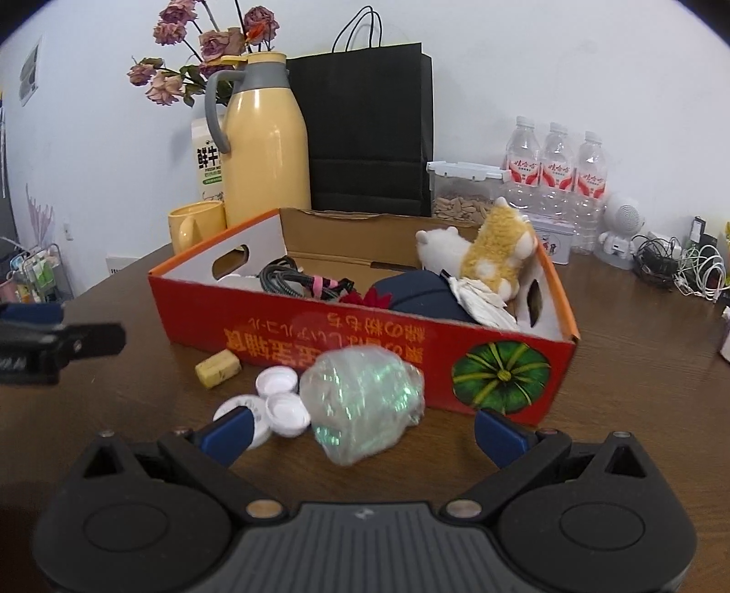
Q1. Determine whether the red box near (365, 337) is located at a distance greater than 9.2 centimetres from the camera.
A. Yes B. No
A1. A

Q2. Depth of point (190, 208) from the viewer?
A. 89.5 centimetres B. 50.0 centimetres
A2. B

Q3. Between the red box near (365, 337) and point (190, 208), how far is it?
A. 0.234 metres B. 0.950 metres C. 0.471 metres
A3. C

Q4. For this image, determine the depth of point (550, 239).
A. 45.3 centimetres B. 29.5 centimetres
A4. A

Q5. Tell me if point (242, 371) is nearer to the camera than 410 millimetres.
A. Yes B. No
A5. A

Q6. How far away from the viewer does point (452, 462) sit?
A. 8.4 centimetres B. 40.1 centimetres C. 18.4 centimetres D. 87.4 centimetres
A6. C

